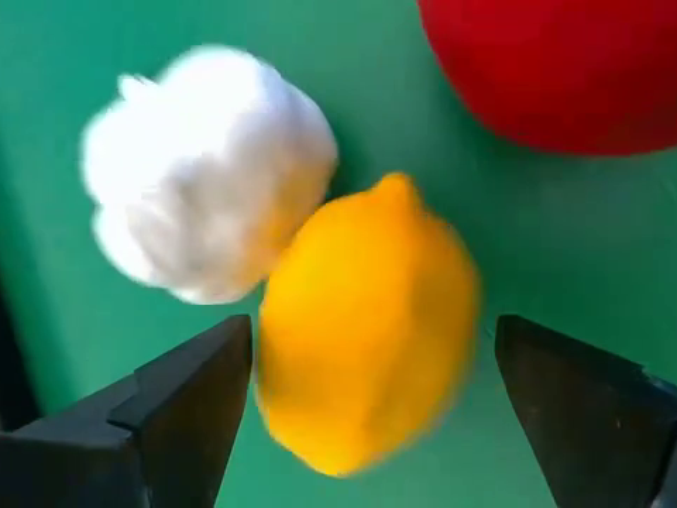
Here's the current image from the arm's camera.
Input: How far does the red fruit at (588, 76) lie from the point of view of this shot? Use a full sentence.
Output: The z-distance from the camera to the red fruit at (588, 76) is 6.8cm.
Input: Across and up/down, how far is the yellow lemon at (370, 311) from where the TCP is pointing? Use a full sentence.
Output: Aiming the tool tip at the yellow lemon at (370, 311) without moving forward requires 0.4cm left and 1.6cm up.
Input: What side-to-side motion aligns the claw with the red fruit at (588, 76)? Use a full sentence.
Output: The left-right offset of the red fruit at (588, 76) with respect to the end effector is 2.7cm right.
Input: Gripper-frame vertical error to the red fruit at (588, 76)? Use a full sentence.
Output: In the gripper's frame, the red fruit at (588, 76) sits relative to its pointing line, up or down, at 5.8cm up.
